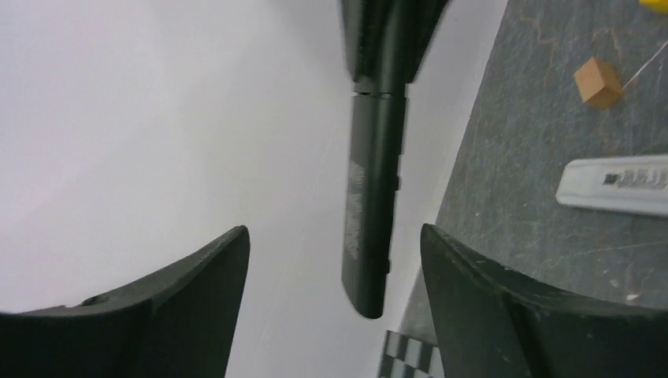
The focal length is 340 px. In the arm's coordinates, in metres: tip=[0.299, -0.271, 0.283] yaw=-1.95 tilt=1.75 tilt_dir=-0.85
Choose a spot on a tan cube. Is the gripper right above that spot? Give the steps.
Tan cube: at (599, 82)
Spot straight below the gripper: (348, 237)
Gap right in the image ≈ 0.142 m
Gap up in the image ≈ 0.225 m
Image right, in the arm's axes = (cos(yaw), sin(yaw)) = (cos(-1.95), sin(-1.95)) = (-0.370, -0.929)
Image up, in the arm's axes = (-sin(yaw), cos(yaw)) = (0.929, -0.370)
Move = gap right * image right + gap up * image up = 0.142 * (-0.370, -0.929) + 0.225 * (0.929, -0.370) = (0.156, -0.215) m
Goal = tip + move = (0.299, -0.271) + (0.156, -0.215) = (0.455, -0.486) m
Distance to move = sqrt(0.156^2 + (-0.215)^2) = 0.266 m
Lined up (within 0.02 m)? 0.266 >= 0.02, so no
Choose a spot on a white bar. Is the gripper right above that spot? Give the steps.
White bar: at (622, 185)
Spot straight below the gripper: (348, 237)
Gap right in the image ≈ 0.062 m
Gap up in the image ≈ 0.134 m
Image right, in the arm's axes = (cos(yaw), sin(yaw)) = (cos(-1.95), sin(-1.95)) = (-0.370, -0.929)
Image up, in the arm's axes = (-sin(yaw), cos(yaw)) = (0.929, -0.370)
Move = gap right * image right + gap up * image up = 0.062 * (-0.370, -0.929) + 0.134 * (0.929, -0.370) = (0.102, -0.107) m
Goal = tip + move = (0.299, -0.271) + (0.102, -0.107) = (0.401, -0.378) m
Distance to move = sqrt(0.102^2 + (-0.107)^2) = 0.148 m
Lined up (within 0.02 m)? 0.148 >= 0.02, so no
